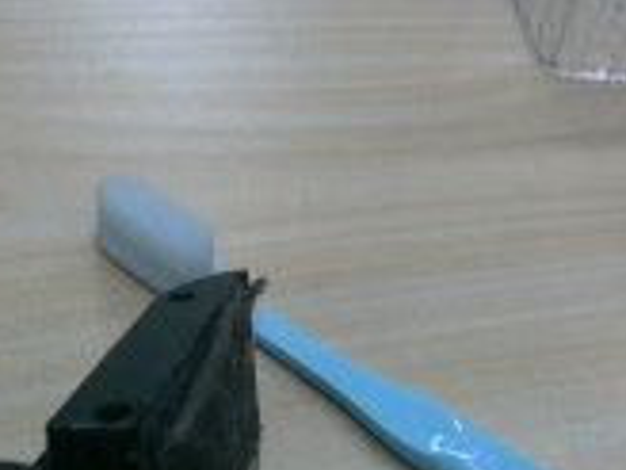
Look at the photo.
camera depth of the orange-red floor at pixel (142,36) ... not in this picture
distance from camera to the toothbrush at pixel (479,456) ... 150 millimeters
